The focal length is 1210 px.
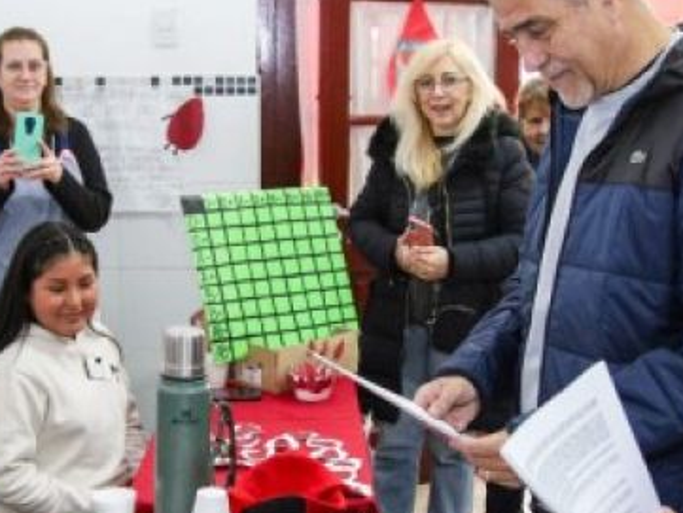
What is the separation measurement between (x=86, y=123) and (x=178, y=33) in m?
0.46

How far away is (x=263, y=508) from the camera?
1.93m

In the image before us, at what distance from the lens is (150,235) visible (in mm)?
4436

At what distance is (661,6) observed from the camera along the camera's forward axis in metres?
7.72

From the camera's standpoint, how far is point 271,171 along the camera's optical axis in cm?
447

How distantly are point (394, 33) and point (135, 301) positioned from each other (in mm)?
1343

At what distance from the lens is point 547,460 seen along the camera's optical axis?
1.14 meters

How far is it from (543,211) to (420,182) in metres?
1.46

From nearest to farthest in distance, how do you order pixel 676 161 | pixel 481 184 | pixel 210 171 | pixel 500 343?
1. pixel 676 161
2. pixel 500 343
3. pixel 481 184
4. pixel 210 171

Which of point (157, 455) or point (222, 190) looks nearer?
point (157, 455)

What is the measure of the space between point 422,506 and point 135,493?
2.41m

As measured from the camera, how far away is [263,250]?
2962 mm

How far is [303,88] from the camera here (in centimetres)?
465

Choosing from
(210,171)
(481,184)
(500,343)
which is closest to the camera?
(500,343)

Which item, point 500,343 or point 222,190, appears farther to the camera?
point 222,190

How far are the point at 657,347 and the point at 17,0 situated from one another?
317 cm

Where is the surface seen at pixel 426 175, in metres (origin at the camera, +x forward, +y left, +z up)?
(3.44, -0.24, 0.23)

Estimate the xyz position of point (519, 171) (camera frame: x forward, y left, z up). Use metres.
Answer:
(3.44, -0.50, 0.24)

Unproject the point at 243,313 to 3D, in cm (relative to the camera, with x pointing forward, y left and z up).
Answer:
(287, 24, -14)

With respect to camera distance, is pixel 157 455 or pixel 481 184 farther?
pixel 481 184

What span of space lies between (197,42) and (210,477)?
263 centimetres

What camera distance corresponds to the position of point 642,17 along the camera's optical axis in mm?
1822

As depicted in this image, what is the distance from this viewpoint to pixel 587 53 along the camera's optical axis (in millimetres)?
1809
